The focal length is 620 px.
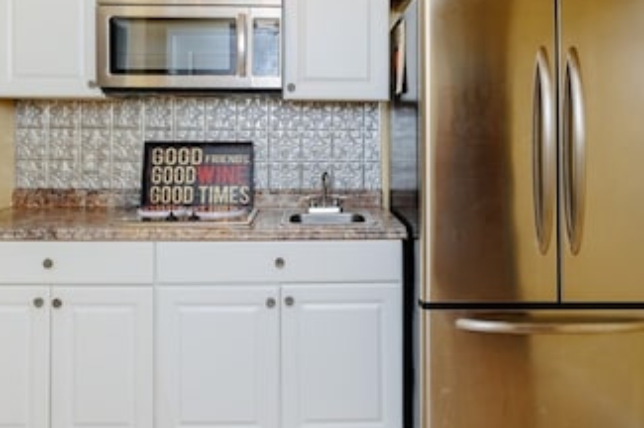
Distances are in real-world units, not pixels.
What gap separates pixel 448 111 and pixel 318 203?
1.06 meters

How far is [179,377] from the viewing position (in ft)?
7.79

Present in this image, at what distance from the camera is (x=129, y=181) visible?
2.96m

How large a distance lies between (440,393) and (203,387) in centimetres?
87

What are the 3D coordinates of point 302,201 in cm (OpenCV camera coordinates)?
(-11, -7, 302)

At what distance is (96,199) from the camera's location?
2.95 m

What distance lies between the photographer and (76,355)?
7.63 feet

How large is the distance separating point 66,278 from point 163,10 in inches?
45.8

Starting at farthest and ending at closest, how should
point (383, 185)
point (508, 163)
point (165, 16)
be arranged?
point (383, 185) → point (165, 16) → point (508, 163)

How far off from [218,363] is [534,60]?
1547 mm

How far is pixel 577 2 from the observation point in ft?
6.71

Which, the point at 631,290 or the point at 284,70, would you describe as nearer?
the point at 631,290

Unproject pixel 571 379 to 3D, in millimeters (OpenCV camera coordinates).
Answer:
(802, 529, 2184)

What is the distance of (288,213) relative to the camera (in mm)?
2892

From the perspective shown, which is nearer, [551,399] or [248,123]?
[551,399]

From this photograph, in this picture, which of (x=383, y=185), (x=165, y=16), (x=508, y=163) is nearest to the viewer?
(x=508, y=163)

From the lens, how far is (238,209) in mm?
2903

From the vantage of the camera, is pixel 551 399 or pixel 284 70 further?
pixel 284 70

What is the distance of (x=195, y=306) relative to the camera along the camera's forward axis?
2.36m

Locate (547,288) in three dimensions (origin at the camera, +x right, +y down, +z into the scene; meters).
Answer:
(0.72, 0.23, 2.14)

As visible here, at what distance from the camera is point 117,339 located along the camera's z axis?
234 centimetres

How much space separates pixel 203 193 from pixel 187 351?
0.84m

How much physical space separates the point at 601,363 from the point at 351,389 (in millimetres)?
860
